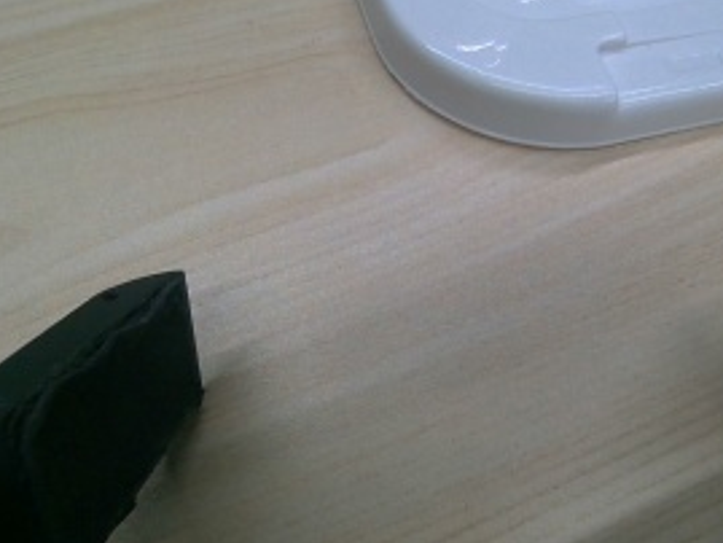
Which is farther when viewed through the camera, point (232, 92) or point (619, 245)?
point (232, 92)

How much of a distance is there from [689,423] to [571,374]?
20mm

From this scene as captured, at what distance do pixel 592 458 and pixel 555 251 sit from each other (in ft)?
0.123

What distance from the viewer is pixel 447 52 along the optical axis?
0.371 feet

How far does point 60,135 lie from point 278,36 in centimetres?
5.2

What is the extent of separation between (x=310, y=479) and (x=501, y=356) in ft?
0.122

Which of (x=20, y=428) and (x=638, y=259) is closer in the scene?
(x=20, y=428)

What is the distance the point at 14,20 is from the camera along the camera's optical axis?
0.485 ft

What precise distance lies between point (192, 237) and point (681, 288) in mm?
92

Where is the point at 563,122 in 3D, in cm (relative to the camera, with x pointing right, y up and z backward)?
(4.0, 2.9, -11.0)

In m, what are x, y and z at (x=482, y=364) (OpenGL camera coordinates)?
(0.021, -0.016, -0.098)

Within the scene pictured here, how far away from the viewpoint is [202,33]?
14.0cm

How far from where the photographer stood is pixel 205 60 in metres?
0.136

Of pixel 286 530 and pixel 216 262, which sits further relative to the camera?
pixel 216 262

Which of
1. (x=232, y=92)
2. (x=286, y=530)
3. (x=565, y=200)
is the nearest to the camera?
(x=286, y=530)

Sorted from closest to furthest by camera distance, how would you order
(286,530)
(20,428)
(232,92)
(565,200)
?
(20,428)
(286,530)
(565,200)
(232,92)

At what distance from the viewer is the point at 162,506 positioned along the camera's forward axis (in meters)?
0.094

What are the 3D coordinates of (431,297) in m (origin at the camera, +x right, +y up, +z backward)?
(0.013, -0.005, -0.105)

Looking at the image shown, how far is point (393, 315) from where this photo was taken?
104 millimetres

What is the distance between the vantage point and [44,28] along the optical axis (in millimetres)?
146

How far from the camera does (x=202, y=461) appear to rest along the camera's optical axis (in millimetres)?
97

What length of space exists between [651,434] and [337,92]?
9.2cm

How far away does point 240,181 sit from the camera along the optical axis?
0.120 m
